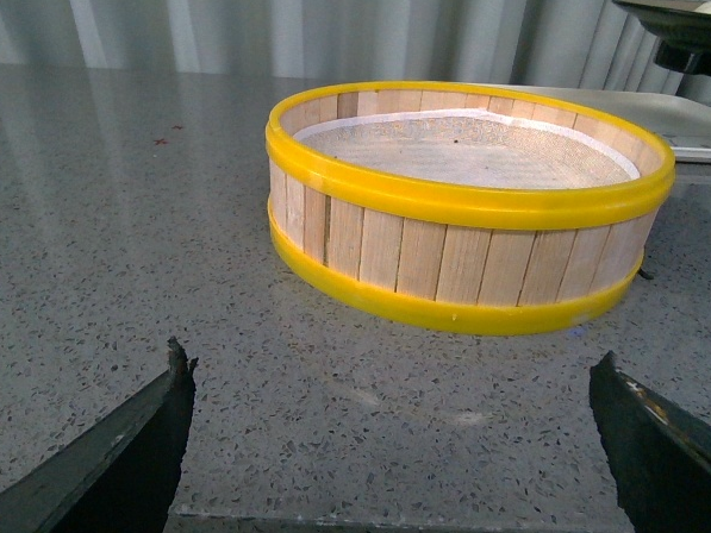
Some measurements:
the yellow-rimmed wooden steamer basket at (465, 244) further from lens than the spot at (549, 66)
No.
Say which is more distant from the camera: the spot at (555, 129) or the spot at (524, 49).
The spot at (524, 49).
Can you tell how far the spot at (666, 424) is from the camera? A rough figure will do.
79 millimetres.
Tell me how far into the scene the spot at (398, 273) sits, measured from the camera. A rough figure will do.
206 millimetres.
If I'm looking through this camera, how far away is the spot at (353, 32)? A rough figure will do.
730 millimetres.
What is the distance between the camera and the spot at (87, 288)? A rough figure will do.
227 millimetres.
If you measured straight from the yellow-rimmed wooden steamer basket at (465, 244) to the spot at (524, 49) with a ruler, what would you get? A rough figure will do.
674 millimetres.
